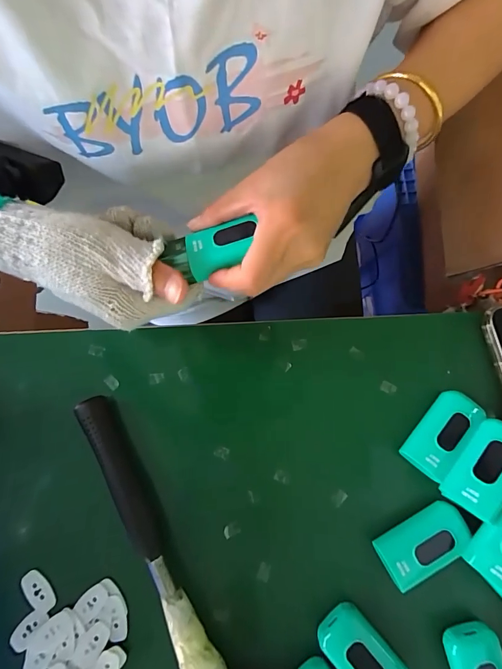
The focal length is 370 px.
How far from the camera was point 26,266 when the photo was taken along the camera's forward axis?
0.779 feet

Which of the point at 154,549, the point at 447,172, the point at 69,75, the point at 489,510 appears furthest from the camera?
the point at 447,172

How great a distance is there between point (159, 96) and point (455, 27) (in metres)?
0.22

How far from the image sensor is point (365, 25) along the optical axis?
230mm

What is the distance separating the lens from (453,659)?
0.26 metres

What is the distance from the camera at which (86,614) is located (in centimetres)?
27.1

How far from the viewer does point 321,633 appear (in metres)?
0.26

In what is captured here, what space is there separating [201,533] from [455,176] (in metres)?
0.45

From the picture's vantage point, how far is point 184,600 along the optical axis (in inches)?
10.27

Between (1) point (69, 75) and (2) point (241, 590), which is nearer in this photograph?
(1) point (69, 75)

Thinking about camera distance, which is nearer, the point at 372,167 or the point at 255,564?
the point at 372,167

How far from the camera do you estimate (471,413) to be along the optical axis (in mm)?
282

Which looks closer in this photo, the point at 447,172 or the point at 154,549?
the point at 154,549

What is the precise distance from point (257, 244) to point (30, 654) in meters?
0.33

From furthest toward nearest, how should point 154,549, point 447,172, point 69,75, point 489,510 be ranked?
point 447,172 → point 154,549 → point 489,510 → point 69,75

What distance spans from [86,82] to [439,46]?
0.25 meters

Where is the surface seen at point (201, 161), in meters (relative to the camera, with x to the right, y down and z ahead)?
(-0.038, -0.132, 0.282)

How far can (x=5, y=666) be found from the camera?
36.2cm

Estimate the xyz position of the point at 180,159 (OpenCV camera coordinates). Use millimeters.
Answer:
(-52, -130, 273)

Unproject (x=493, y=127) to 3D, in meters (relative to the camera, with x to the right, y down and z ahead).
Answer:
(0.256, -0.218, 0.388)

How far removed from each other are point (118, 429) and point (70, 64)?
242 mm

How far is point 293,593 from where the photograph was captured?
278mm

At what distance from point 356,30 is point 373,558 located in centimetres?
36.6
